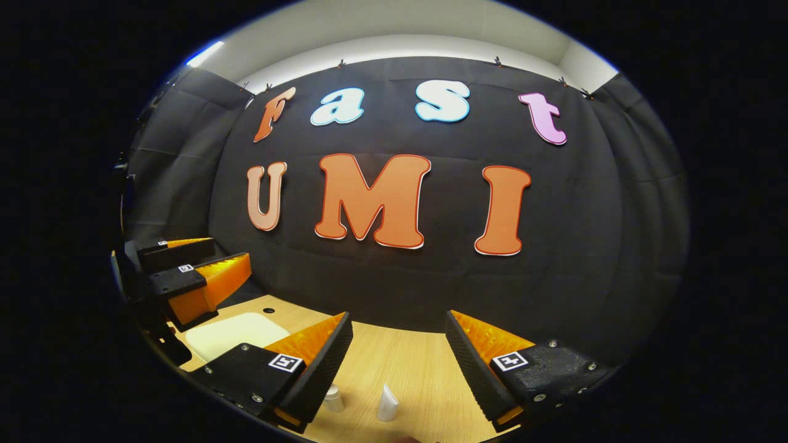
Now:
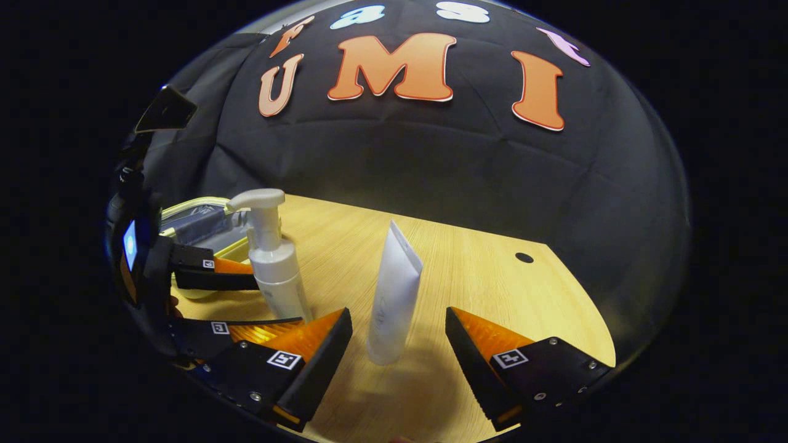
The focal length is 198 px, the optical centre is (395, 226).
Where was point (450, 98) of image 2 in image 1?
[421, 245]
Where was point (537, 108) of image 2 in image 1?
[497, 239]
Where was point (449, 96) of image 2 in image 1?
[420, 243]
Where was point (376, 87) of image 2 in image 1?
[357, 231]
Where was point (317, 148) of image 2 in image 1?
[309, 274]
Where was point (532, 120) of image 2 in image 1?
[492, 252]
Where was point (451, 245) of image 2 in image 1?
[426, 356]
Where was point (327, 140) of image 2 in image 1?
[318, 270]
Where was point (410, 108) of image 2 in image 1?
[388, 254]
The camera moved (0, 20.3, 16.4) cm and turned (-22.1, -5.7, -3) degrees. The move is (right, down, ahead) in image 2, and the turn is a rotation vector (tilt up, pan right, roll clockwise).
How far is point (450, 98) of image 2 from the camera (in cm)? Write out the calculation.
In image 1: (421, 245)
Lens distortion: too large to triangulate
Depth ≈ 37.6 cm
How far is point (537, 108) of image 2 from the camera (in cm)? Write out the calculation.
In image 1: (497, 239)
Lens distortion: too large to triangulate
Depth ≈ 31.1 cm
